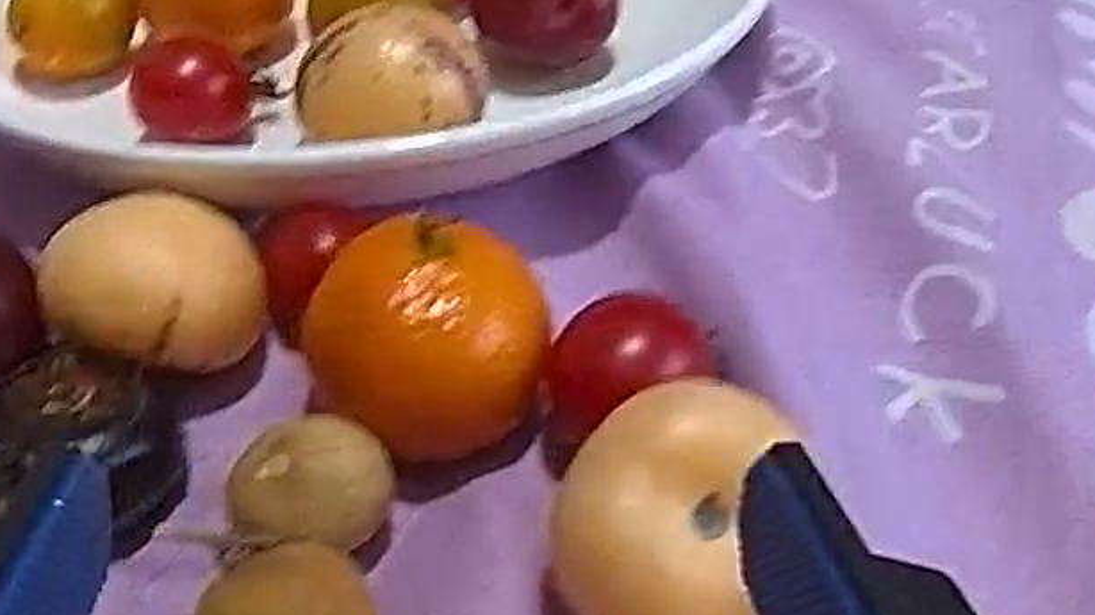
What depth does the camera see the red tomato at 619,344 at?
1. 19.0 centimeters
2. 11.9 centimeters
1
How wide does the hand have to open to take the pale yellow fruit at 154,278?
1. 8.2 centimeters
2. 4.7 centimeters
2
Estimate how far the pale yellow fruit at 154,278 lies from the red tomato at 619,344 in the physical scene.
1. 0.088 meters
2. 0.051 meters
1
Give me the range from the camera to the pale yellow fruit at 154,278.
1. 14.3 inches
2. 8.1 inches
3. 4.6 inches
2
